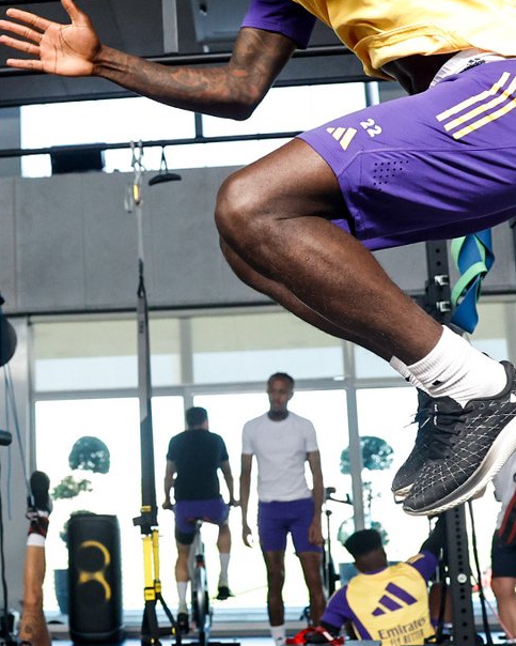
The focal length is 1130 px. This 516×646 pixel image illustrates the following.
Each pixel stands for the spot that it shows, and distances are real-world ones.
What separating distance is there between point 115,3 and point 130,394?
3195mm

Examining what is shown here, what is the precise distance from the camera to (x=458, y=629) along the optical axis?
3894 mm

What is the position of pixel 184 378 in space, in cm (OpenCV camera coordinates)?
(-59, 44, 922)

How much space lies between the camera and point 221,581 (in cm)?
789

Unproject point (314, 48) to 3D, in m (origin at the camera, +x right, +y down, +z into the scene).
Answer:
(0.15, -0.74, 3.04)

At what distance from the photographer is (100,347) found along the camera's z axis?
9325 millimetres

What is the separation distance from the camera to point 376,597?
442 cm

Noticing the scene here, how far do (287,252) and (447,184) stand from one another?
0.81 feet

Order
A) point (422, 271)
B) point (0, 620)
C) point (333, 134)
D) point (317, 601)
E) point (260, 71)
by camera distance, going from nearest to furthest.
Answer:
1. point (333, 134)
2. point (260, 71)
3. point (0, 620)
4. point (317, 601)
5. point (422, 271)

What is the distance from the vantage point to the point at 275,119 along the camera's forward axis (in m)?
8.98

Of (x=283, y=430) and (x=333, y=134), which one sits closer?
(x=333, y=134)

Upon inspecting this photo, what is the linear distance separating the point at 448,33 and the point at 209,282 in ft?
24.5

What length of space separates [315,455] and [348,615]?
251 centimetres

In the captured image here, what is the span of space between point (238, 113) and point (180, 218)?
729 centimetres

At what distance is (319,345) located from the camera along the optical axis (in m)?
9.18

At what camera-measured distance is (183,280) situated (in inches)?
358

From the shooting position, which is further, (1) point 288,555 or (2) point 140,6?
(1) point 288,555

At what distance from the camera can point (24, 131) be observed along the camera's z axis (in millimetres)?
9802

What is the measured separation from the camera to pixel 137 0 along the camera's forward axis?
7.34 meters

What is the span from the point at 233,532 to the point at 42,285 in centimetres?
252

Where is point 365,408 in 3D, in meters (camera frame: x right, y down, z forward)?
(0.87, 0.68, 9.12)

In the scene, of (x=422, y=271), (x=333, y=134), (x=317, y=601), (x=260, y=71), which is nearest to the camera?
(x=333, y=134)

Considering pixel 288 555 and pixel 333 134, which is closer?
pixel 333 134
